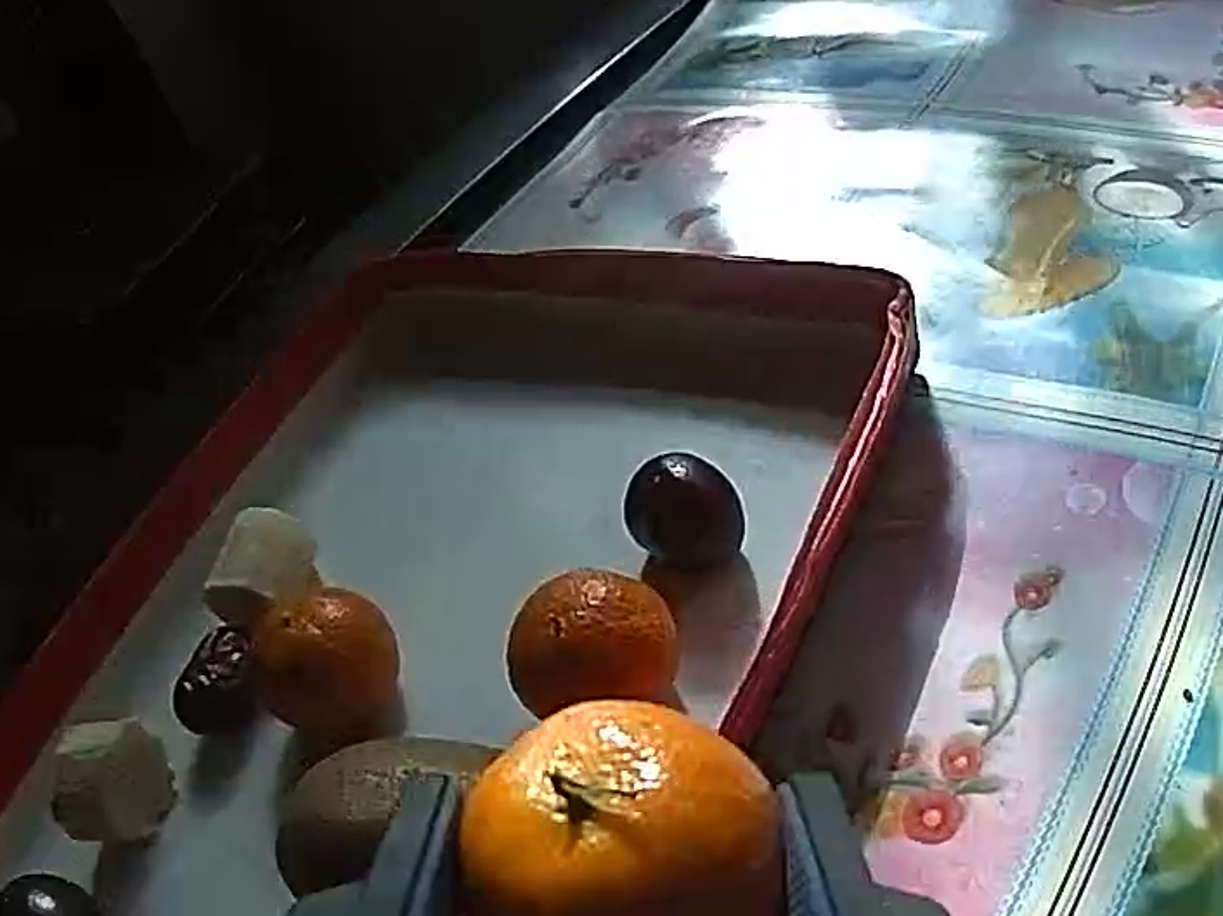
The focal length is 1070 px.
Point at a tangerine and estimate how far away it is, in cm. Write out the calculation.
Location: (330, 660)
Endpoints: (257, 677), (396, 650)
Span in pixels = √((396 − 257)² + (677 − 650)²) = 142 px
True span ≈ 3.4 cm
Distance = focal length × true span ÷ span in pixels = 1070 × 3.4 ÷ 142 = 25.6 cm
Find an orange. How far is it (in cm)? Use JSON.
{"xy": [619, 840], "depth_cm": 10.3}
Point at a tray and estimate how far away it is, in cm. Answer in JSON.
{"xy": [454, 419], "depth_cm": 32.5}
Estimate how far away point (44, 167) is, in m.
1.441
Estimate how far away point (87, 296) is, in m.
1.279
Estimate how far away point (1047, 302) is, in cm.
27.8
